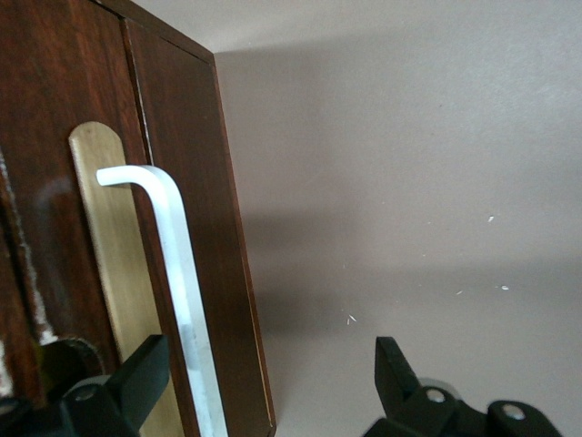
- TCP vertical move in camera frame for the handle at pixel (160, 187): Up.
- sideways offset of the handle at pixel (160, 187) from fingertips: Left 4 centimetres.
